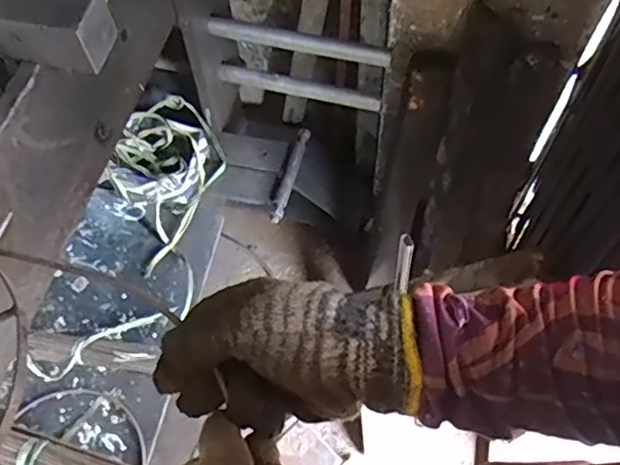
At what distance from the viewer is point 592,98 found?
0.979 metres

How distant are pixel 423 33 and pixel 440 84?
0.306ft

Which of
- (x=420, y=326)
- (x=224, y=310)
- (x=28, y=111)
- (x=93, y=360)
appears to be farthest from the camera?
(x=93, y=360)

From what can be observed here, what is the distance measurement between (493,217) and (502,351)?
0.885 metres

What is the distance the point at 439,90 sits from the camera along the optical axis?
960 mm

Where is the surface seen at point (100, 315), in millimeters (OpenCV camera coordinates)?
(-347, 138, 1004)

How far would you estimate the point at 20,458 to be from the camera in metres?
0.875

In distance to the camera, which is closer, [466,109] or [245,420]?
[245,420]

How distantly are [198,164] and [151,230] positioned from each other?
0.469ft

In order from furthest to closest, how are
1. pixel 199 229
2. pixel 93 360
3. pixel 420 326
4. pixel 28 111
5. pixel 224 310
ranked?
pixel 199 229 > pixel 93 360 > pixel 28 111 > pixel 224 310 > pixel 420 326

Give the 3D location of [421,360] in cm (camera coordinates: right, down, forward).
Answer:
(6.4, 7.4, 34.7)

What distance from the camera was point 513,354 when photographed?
343 millimetres

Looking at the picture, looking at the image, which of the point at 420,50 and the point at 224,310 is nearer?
the point at 224,310

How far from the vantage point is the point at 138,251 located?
3.430 ft

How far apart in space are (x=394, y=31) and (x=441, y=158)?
233 mm

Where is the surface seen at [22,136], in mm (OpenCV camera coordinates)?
(-247, -83, 519)

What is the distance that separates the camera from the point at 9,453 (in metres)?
0.881

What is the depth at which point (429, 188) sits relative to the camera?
1159 millimetres

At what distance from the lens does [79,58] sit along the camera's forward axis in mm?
495

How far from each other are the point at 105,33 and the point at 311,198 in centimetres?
83.8

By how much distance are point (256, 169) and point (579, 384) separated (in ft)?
2.699

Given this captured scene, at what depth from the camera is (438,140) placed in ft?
3.440
